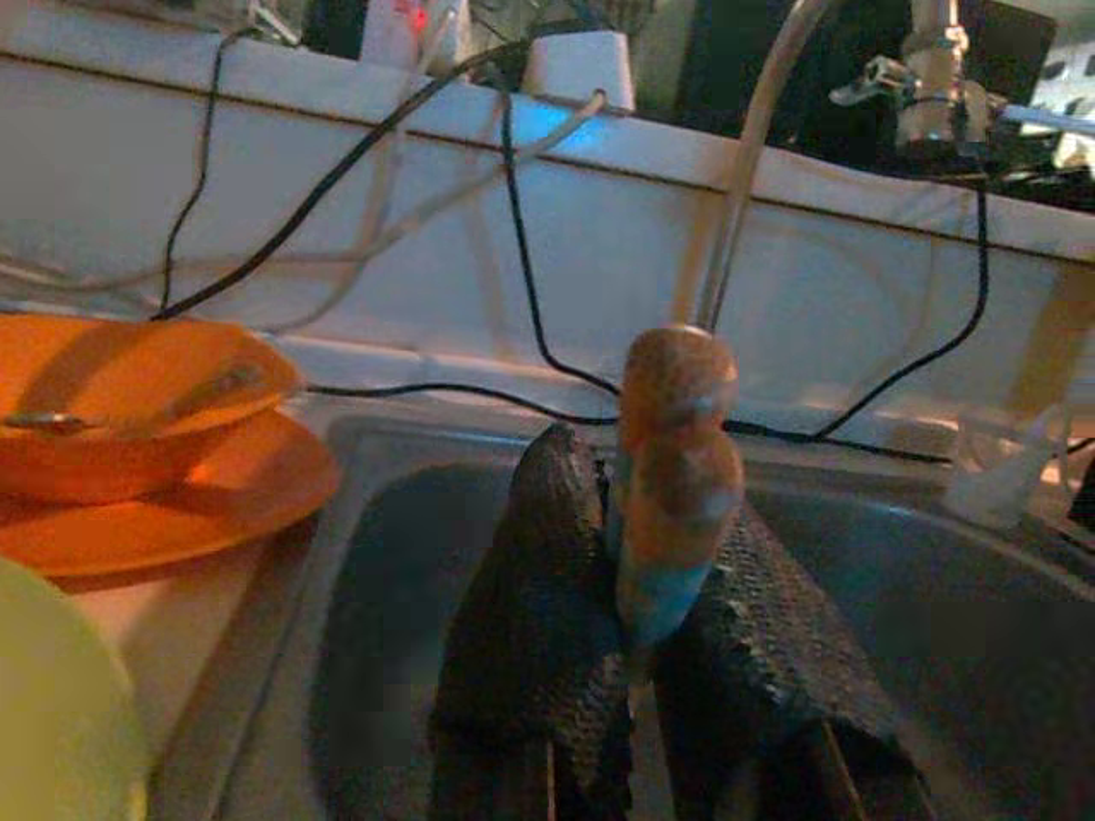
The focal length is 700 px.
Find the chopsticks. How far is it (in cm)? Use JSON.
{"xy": [671, 462], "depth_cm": 5.6}
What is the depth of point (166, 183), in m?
0.464
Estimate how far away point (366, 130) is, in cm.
46.8
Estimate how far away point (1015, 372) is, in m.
0.621
